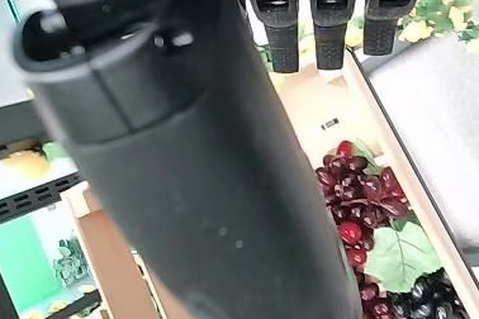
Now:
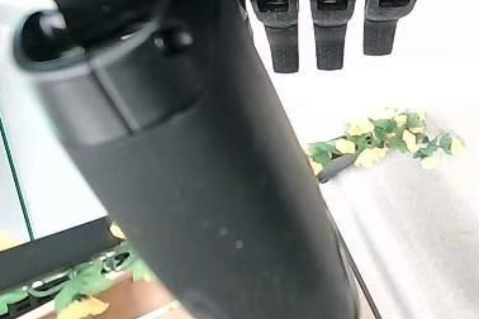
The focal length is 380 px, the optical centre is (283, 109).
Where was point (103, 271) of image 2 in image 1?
hidden
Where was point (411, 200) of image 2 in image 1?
[449, 91]
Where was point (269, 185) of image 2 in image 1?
on the gripper
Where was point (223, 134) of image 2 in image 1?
on the gripper
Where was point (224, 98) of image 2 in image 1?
on the gripper
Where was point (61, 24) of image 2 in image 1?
on the gripper
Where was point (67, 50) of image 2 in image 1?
on the gripper
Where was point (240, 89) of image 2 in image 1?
on the gripper
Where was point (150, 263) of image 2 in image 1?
on the gripper
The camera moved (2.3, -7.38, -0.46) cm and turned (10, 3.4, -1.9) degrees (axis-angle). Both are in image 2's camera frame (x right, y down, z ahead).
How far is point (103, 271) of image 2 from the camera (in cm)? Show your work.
Match in image 1: hidden, so can't triangulate
Depth by eye ≈ 37.0 cm
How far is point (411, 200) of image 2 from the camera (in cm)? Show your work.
Match in image 1: (449, 91)
Lens distortion: small
Corrected for the turn = (449, 91) rotated by (-10, -3.4, 1.9) degrees = (423, 162)
Shift in y = 162 - 200 = -38 px
Pixels from centre = 162 - 109 = 53 px
Depth = (focal length * move down - pixels from centre * move ahead) / shift = (380 * (-7.38) - 53 * (-0.46)) / (-38) = (-2804.4 - (-24.38)) / (-38) = -2780.02 / (-38) = 73.2 cm
